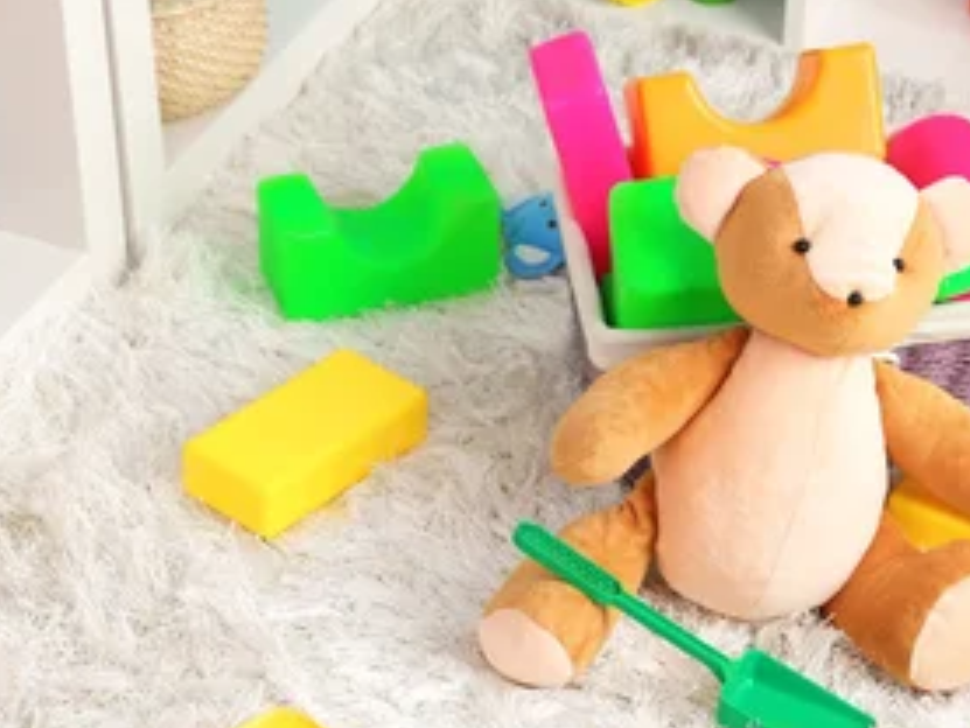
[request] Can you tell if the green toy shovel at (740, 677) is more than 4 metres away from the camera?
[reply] nope
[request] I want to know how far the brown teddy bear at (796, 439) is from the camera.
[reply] 2.18 metres
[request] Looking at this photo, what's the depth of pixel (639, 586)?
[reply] 2.28 metres
